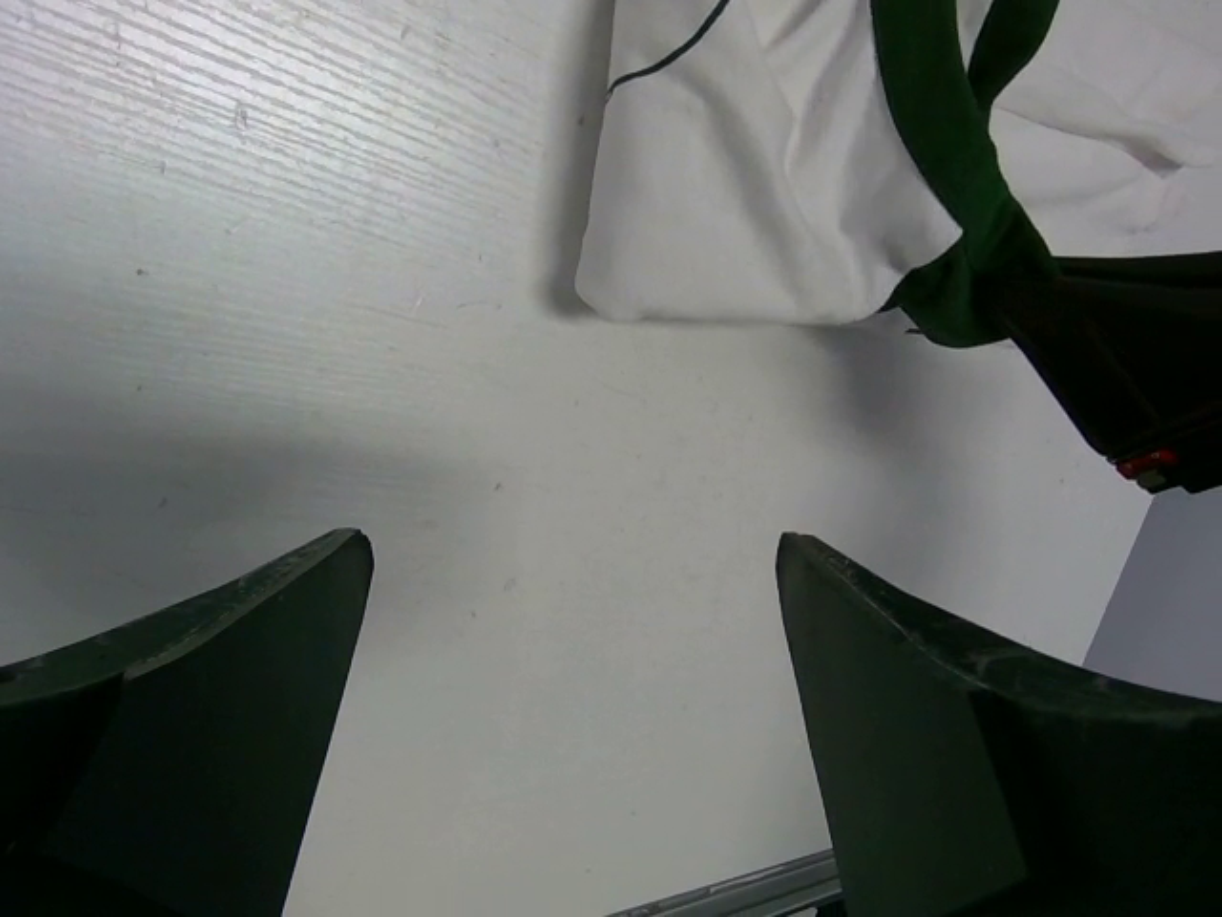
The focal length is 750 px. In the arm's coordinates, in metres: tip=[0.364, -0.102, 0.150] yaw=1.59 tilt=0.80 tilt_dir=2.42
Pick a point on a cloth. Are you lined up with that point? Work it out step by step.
Cloth: at (760, 195)
Where the gripper would land if it went straight down: (357, 411)
Offset right in the image ≈ 0.123 m
Offset up in the image ≈ 0.069 m
Image right, in the arm's axes = (cos(yaw), sin(yaw)) = (cos(1.59), sin(1.59)) = (-0.019, 1.000)
Image up, in the arm's axes = (-sin(yaw), cos(yaw)) = (-1.000, -0.019)
Move = offset right × image right + offset up × image up = 0.123 × (-0.019, 1.000) + 0.069 × (-1.000, -0.019) = (-0.071, 0.122) m
Goal = tip + move = (0.364, -0.102) + (-0.071, 0.122) = (0.293, 0.020) m
Distance to move = √((-0.071)² + 0.122²) = 0.141 m
Lined up (within 0.02 m)? 0.141 ≥ 0.02, so no
